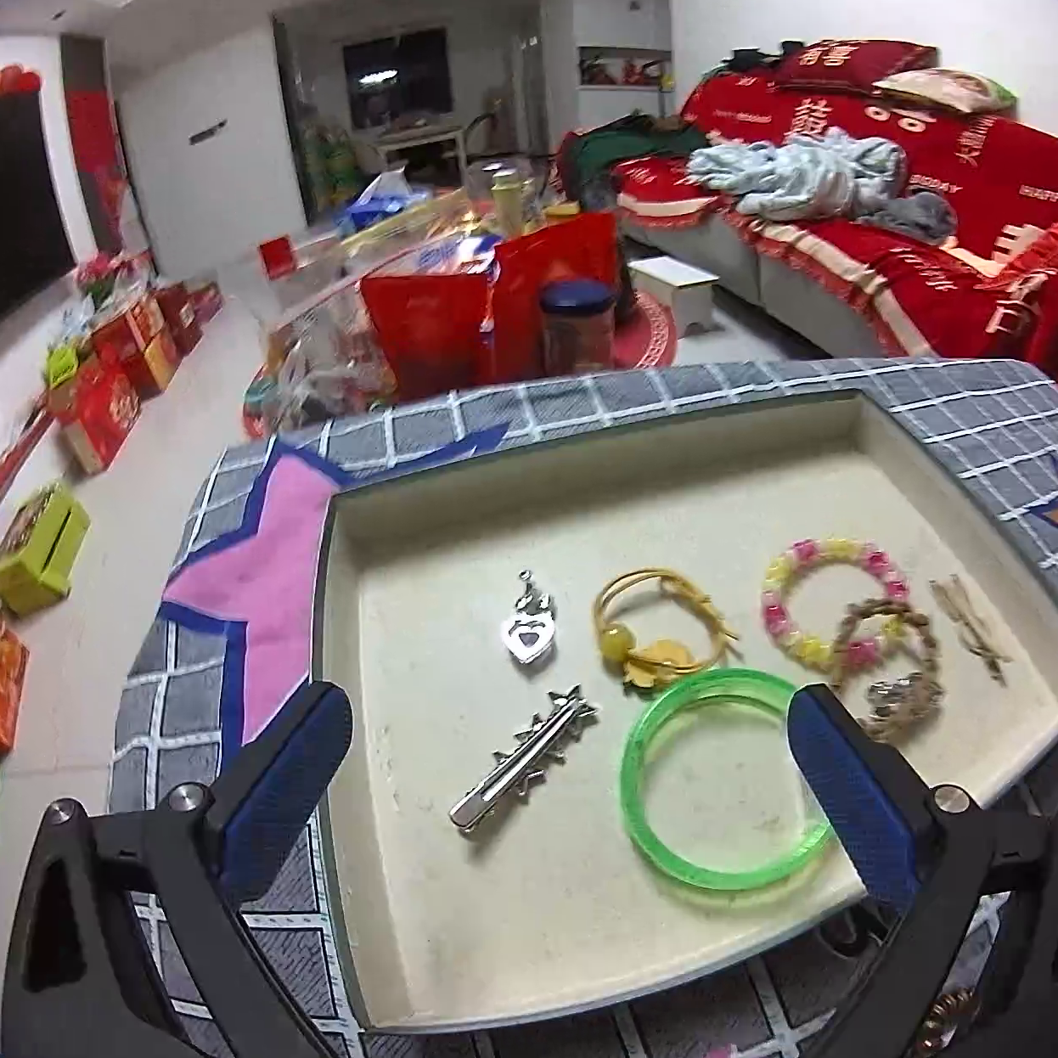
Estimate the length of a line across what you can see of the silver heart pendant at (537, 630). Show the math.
Physical size ≈ 2.1 cm
Opposite edges: (508, 649), (554, 620)
Size in pixels = √((554 - 508)² + (649 - 620)²) = 54 px
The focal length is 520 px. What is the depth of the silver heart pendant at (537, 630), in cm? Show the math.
Depth = focal length · physical size / size in pixels = 520 · 2.1 / 54 = 20.2 cm
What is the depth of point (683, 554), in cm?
22.5
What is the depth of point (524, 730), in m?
0.17
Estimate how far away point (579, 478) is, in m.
0.24
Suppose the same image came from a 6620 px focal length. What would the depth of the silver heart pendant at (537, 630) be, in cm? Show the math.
Depth = focal length · physical size / size in pixels = 6620 · 2.1 / 54 = 257.4 cm
